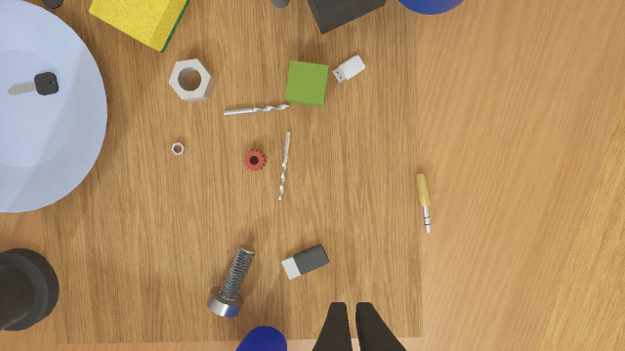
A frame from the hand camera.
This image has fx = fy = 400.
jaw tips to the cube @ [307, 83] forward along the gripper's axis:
25.9 cm.
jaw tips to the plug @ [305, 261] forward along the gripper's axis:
28.3 cm.
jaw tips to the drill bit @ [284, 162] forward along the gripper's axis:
29.2 cm.
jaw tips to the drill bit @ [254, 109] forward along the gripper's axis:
29.3 cm.
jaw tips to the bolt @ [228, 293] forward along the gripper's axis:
27.1 cm.
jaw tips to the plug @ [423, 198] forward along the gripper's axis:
27.9 cm.
